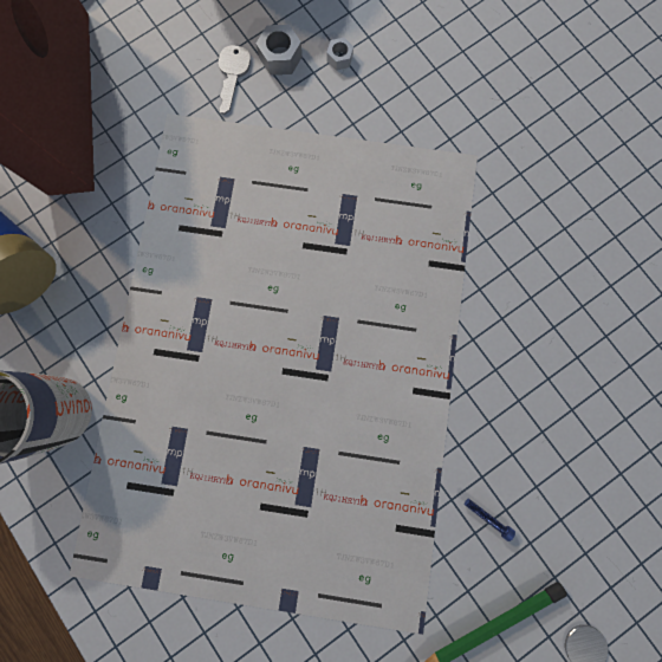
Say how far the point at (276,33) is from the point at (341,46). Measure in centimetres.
roughly 4.4 cm
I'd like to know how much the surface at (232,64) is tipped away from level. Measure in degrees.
roughly 0°
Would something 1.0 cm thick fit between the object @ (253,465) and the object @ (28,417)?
no
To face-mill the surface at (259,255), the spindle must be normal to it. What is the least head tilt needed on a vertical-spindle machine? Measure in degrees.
roughly 0°
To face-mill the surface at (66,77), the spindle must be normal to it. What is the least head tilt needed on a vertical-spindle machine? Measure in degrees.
roughly 90°
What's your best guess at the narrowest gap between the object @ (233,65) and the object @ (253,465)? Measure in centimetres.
roughly 0.5 cm
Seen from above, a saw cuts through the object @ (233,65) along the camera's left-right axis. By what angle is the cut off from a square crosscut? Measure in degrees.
roughly 14°
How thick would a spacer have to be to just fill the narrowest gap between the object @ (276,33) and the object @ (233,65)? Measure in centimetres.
roughly 0.6 cm
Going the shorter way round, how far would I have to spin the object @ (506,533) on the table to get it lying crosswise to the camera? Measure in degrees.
roughly 37°
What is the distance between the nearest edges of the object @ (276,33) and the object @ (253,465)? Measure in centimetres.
roughly 3.8 cm
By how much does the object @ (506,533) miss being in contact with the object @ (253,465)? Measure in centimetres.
roughly 1.5 cm
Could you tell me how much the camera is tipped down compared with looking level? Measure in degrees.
roughly 83°
